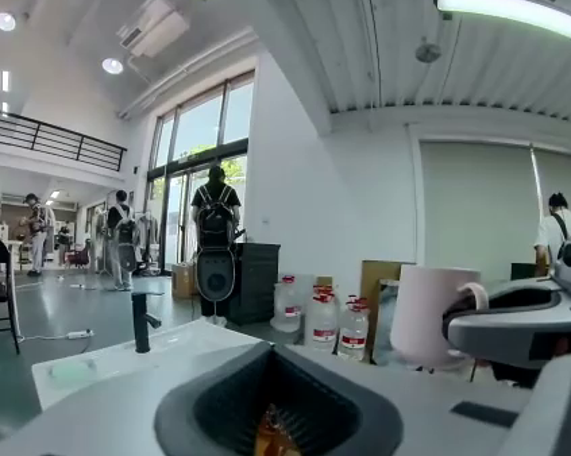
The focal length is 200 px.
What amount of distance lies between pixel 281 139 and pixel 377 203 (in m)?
1.63

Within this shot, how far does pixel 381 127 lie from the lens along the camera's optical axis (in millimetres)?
2411

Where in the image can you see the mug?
(432, 313)

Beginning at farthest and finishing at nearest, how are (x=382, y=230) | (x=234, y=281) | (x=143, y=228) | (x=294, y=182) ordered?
(x=143, y=228)
(x=294, y=182)
(x=382, y=230)
(x=234, y=281)

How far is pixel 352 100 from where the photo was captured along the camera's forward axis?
229.3cm

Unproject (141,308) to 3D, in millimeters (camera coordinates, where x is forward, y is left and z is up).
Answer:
(442, 386, -211)

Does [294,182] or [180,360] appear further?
[294,182]

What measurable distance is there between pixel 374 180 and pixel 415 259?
3.432 feet

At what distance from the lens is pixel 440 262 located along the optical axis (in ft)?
7.05

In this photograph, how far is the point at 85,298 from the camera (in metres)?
1.84

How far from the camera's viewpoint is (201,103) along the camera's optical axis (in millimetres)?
4292

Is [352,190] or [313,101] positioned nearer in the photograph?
[313,101]

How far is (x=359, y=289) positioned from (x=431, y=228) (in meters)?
1.15

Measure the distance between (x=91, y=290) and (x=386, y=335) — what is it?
13.001 feet

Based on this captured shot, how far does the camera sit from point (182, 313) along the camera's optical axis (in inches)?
77.70

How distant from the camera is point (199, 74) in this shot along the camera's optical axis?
3845 millimetres

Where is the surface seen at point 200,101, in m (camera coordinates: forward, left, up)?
(4.287, 1.974, 3.081)

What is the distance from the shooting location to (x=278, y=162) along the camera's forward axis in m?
2.90
